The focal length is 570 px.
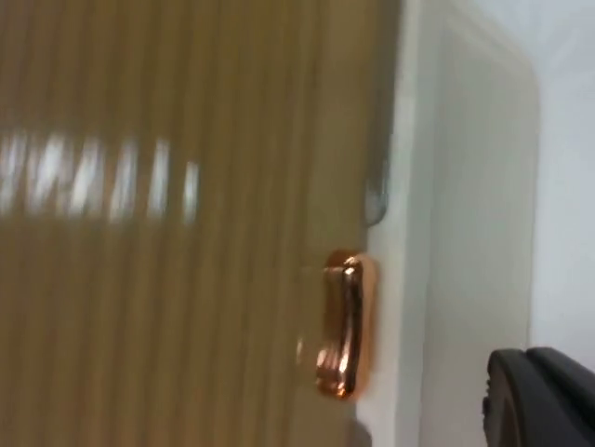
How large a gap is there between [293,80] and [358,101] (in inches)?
0.91

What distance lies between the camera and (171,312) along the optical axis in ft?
0.502

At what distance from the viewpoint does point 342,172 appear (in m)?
0.178

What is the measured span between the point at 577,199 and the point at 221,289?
6.89 inches

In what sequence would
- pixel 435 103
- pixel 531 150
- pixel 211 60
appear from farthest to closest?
pixel 531 150, pixel 435 103, pixel 211 60

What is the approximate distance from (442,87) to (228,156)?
98 mm

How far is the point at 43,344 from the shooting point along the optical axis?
0.138 meters

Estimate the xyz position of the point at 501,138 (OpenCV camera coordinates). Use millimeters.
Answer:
(92, -44, 264)

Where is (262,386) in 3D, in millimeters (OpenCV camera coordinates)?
(-11, 44, 165)

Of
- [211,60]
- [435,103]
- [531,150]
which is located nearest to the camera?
[211,60]

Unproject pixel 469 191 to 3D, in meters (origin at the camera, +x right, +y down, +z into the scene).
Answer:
(0.071, -0.018, 0.241)

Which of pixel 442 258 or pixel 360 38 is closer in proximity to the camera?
pixel 360 38

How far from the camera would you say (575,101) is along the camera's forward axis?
259 mm

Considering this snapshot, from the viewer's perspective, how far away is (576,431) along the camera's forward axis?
0.277ft

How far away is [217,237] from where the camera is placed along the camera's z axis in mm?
160

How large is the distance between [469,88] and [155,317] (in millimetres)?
161

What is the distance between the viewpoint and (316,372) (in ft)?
0.568

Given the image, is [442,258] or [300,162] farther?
[442,258]

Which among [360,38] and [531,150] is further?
[531,150]

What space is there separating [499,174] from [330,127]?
0.119 m

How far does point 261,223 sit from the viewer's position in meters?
0.166

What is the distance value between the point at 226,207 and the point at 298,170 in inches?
1.01

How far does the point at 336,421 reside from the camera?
17.5cm
